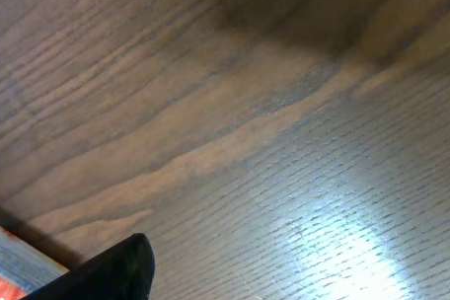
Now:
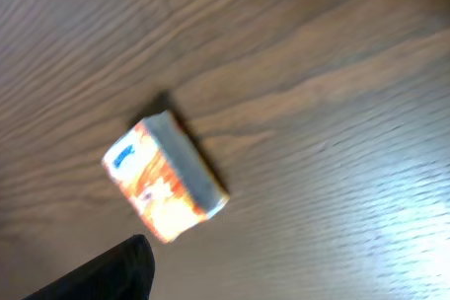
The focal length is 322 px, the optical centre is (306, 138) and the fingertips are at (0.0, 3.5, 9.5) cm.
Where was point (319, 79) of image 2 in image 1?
[186, 156]
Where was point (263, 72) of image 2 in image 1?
[131, 154]
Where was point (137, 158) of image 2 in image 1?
out of view
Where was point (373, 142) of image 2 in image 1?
[244, 208]
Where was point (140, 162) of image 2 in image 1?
out of view
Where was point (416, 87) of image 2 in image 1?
[273, 155]
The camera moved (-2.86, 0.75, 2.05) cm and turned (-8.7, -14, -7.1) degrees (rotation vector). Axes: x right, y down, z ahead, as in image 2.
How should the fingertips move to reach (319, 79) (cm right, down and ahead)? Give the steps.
Match in image 1: (186, 156)
Lens distortion: small
Without the rotation = (186, 156) rotated by (8.7, 14, 7.1) degrees = (271, 98)
Parallax in x = 271 - 319 = -48 px
Pixels from centre = 271 - 306 = -35 px
Depth = (focal length · move right - pixels from centre · move ahead) / parallax = (322 · (-2.86) - (-35) · 2.05) / (-48) = (-920.92 - (-71.75)) / (-48) = -849.17 / (-48) = 17.7 cm
Right of the camera = (x - centre x) · depth / focal length = (319 - 306) · 17.7 / 322 = 0.7 cm
Down from the camera = (y - centre y) · depth / focal length = (79 - 138) · 17.7 / 322 = -3.2 cm
From the fingertips = (right, down, depth) - fingertips = (0.7, -3.2, 17.7) - (0.0, 3.5, 9.5) = (0.7, -6.7, 8.2) cm
Would the fingertips close on that exact spot? no
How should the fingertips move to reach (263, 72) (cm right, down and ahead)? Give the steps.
Match in image 1: (131, 154)
Lens distortion: small, but there's too little parallax to triangulate reliably
Estimated depth ≈ 18.4 cm
Right of the camera = (x - centre x) · depth / focal length = (263 - 306) · 18.4 / 322 = -2.5 cm
Down from the camera = (y - centre y) · depth / focal length = (72 - 138) · 18.4 / 322 = -3.8 cm
From the fingertips = (right, down, depth) - fingertips = (-2.5, -3.8, 18.4) - (0.0, 3.5, 9.5) = (-2.5, -7.3, 8.9) cm
Would the fingertips close on that exact spot? no
